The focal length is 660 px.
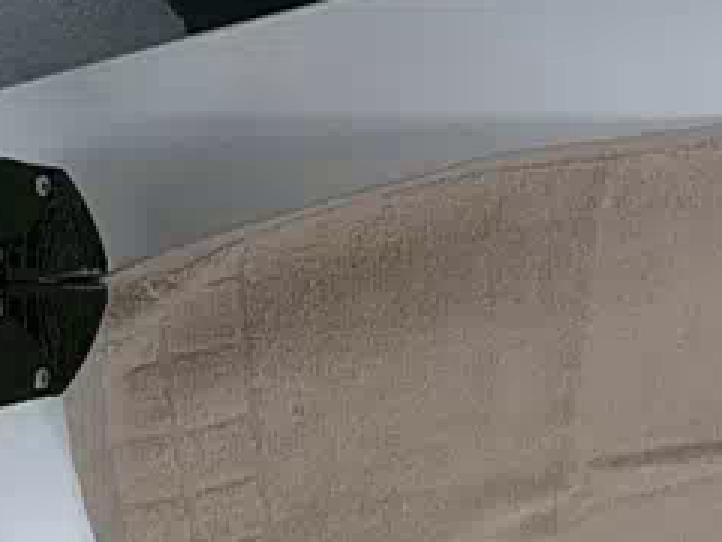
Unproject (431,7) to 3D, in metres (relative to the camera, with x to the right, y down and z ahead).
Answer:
(0.025, -0.094, 0.236)

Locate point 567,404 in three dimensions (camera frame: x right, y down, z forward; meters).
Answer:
(0.094, 0.062, 0.305)

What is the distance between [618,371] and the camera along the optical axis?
30.7 centimetres

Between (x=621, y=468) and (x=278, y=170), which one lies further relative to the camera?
(x=621, y=468)

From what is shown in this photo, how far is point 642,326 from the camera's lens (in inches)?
11.91

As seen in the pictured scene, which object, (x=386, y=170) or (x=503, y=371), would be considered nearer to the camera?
(x=386, y=170)

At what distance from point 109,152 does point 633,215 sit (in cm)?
21.2

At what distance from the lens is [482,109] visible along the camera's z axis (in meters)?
0.252

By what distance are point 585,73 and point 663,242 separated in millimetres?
85

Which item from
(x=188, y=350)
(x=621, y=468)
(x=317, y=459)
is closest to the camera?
(x=188, y=350)

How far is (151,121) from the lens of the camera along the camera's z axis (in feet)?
0.727

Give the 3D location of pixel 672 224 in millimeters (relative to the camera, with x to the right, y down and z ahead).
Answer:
(134, -20, 290)

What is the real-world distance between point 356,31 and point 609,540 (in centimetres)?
27.9

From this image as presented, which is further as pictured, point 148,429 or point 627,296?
point 627,296

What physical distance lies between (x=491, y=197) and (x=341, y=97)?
72 mm

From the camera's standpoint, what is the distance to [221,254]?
0.783 ft

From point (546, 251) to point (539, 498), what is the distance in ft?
0.410

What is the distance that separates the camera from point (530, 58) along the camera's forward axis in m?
0.251

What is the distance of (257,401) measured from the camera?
261 mm

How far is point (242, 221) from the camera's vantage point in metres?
0.240

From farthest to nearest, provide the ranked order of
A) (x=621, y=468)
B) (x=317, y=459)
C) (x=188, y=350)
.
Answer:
(x=621, y=468), (x=317, y=459), (x=188, y=350)

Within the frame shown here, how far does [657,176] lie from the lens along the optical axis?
0.280m

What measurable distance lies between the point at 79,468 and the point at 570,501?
22.8 centimetres
